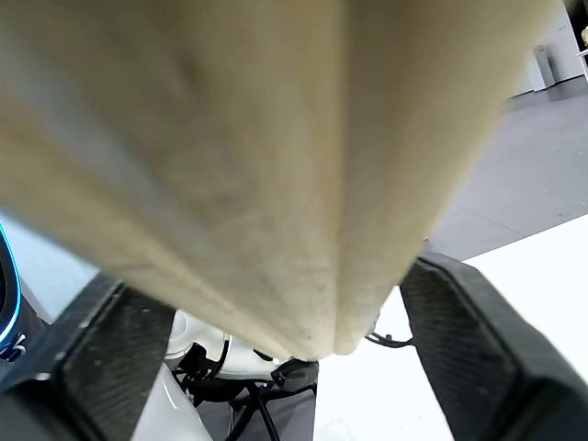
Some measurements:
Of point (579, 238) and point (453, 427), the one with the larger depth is point (579, 238).
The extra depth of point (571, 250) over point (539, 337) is forty-seven centimetres.
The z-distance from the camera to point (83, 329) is six centimetres.
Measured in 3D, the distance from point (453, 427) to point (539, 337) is three centimetres.
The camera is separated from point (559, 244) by fifty-five centimetres.
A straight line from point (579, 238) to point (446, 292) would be seventy-one centimetres long.
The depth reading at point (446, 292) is seven centimetres.
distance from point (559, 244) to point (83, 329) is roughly seventy-six centimetres
